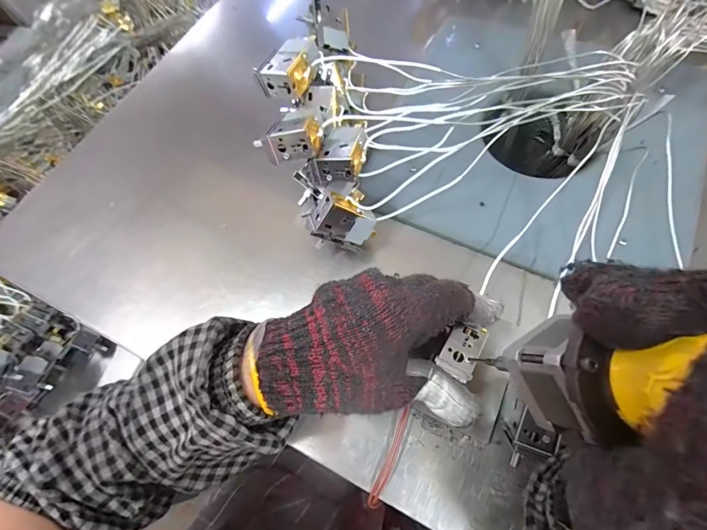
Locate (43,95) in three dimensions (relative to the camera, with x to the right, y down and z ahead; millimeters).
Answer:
(-451, -247, 510)

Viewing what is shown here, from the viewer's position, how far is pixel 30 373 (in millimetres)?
512

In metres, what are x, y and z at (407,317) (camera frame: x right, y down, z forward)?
(0.030, 0.029, 0.193)

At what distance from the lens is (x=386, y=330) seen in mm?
191

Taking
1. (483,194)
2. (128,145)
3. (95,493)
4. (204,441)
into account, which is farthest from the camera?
(128,145)

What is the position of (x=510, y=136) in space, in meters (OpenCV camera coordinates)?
(0.204, -0.167, 0.457)

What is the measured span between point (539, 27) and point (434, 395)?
0.39m

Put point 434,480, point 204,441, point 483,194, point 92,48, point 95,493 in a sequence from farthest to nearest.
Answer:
point 92,48
point 483,194
point 434,480
point 95,493
point 204,441

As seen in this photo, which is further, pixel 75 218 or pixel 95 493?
pixel 75 218

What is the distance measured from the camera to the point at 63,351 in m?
0.57

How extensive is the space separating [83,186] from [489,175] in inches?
17.44

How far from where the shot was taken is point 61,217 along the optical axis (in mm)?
381

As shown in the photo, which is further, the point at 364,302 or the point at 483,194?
the point at 483,194

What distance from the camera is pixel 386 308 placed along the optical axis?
0.19m

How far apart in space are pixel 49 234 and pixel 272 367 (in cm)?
34.7

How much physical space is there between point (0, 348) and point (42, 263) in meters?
0.26

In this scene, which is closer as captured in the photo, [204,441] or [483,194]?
[204,441]

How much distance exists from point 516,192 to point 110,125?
1.558 ft

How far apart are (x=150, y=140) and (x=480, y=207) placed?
15.13 inches

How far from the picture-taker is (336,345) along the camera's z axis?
194mm

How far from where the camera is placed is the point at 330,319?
0.662 feet

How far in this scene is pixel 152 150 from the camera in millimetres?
414

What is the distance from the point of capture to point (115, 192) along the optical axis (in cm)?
39.1
